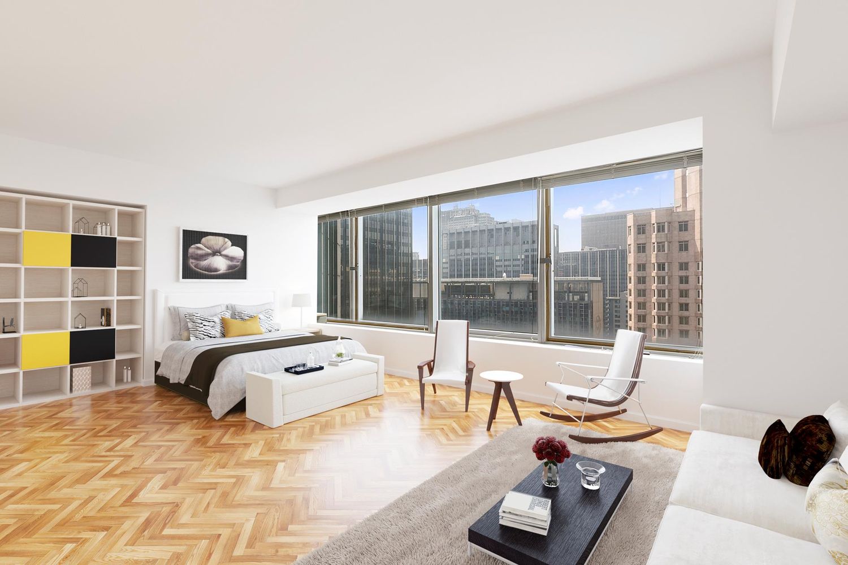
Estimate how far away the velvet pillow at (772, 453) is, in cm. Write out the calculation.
Edges: (780, 420), (769, 477)
Actual span ≈ 30.0 cm
Span in pixels = √((780 - 769)² + (477 - 420)²) = 58 px
Focal length ≈ 430 px
Distance from the camera = focal length × actual span / span in pixels = 430 × 30.0 / 58 = 222.4 cm
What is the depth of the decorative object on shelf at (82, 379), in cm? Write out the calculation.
Edges: (81, 365), (81, 393)
Actual span ≈ 32.8 cm
Span in pixels = 393 - 365 = 28 px
Distance from the camera = focal length × actual span / span in pixels = 430 × 32.8 / 28 = 503.7 cm
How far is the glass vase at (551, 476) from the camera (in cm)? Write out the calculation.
Edges: (550, 462), (550, 487)
Actual span ≈ 13.5 cm
Span in pixels = 487 - 462 = 25 px
Distance from the camera = focal length × actual span / span in pixels = 430 × 13.5 / 25 = 232.2 cm
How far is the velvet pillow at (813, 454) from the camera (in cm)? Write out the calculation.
Edges: (815, 414), (806, 486)
Actual span ≈ 35.6 cm
Span in pixels = √((815 - 806)² + (486 - 414)²) = 73 px
Distance from the camera = focal length × actual span / span in pixels = 430 × 35.6 / 73 = 209.7 cm
